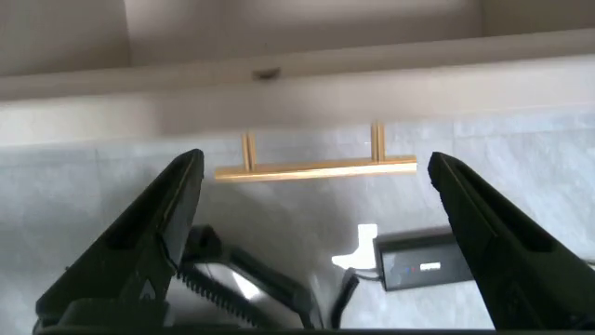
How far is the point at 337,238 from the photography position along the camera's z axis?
0.62 metres

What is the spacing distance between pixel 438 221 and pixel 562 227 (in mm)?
258

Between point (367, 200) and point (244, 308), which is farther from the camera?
point (367, 200)

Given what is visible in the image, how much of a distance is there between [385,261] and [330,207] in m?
0.15

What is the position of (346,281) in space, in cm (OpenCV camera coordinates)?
(10.7, 24.5, 64.0)

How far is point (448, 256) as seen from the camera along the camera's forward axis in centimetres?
58.6

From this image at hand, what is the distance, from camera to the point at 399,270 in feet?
1.95

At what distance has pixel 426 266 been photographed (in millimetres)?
591

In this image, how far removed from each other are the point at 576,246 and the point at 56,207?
1.11 meters

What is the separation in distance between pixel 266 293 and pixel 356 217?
0.26m

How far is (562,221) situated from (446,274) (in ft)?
0.86

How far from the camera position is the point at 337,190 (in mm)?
617

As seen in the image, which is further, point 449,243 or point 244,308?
point 449,243

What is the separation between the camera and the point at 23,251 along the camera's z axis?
0.69 metres

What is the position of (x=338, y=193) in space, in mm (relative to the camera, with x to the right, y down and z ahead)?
(87, 55, 613)

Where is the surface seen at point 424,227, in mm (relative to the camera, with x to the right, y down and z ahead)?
(260, 124, 608)

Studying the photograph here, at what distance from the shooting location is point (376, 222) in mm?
616

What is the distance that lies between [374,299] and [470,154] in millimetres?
354

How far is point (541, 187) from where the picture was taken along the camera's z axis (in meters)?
0.60

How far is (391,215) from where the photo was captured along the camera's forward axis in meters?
0.61

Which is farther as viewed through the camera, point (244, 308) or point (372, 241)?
point (372, 241)
